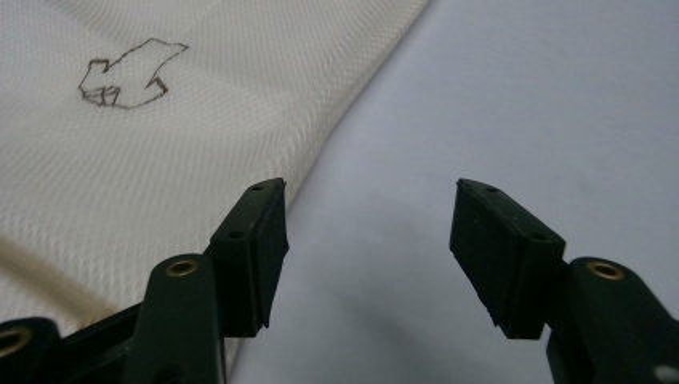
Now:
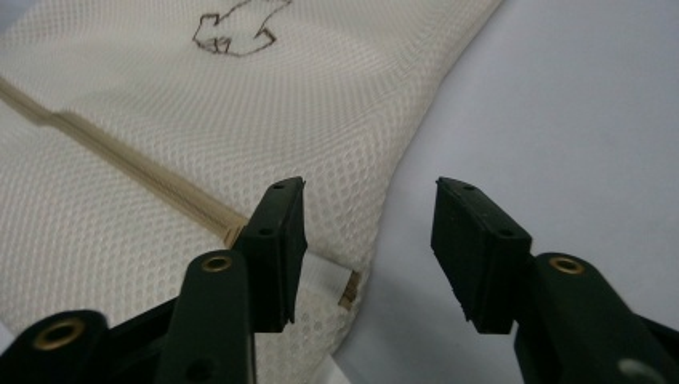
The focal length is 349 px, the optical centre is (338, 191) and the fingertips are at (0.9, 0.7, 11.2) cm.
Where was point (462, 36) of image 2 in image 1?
[355, 82]
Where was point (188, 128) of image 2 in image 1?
[70, 198]
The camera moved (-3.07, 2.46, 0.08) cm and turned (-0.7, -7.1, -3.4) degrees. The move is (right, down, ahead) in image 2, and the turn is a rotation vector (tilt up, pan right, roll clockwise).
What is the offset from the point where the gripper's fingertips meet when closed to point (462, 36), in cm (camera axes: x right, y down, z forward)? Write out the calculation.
Same point in image 1: (355, 82)
Lens distortion: small
Corrected for the turn = (355, 82) rotated by (0.7, 7.1, 3.4) degrees = (406, 78)
Shift in x = 406 - 462 = -56 px
Pixels from centre = 406 - 338 = 68 px
Depth = (focal length * move right - pixels from centre * move ahead) / shift = (349 * (-3.07) - 68 * 0.08) / (-56) = (-1071.43 - 5.44) / (-56) = -1076.87 / (-56) = 19.2 cm
Right of the camera = (x - centre x) * depth / focal length = (462 - 338) * 19.2 / 349 = 6.8 cm
Down from the camera = (y - centre y) * depth / focal length = (36 - 191) * 19.2 / 349 = -8.5 cm
Offset = (right, down, depth) - fingertips = (6.8, -8.5, 19.2) - (0.9, 0.7, 11.2) = (5.9, -9.2, 8.0) cm
Is that point where the fingertips would close? no
